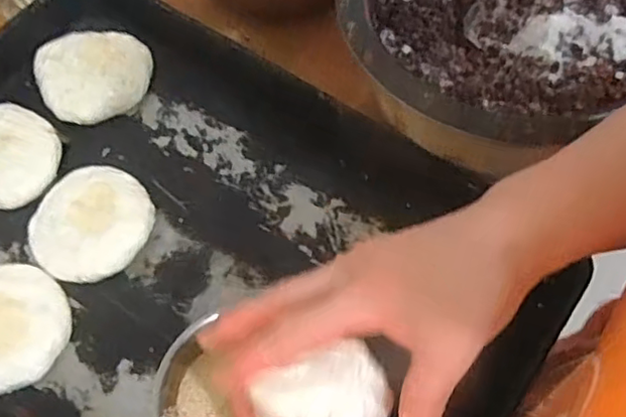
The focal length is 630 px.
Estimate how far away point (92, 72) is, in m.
0.656
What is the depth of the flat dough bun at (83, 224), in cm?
60.1
